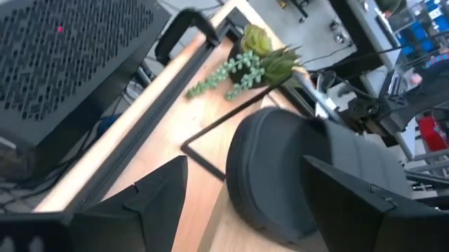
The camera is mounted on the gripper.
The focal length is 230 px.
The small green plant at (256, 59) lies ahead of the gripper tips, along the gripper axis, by 29 cm.
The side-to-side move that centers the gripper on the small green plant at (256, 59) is 4 cm right.
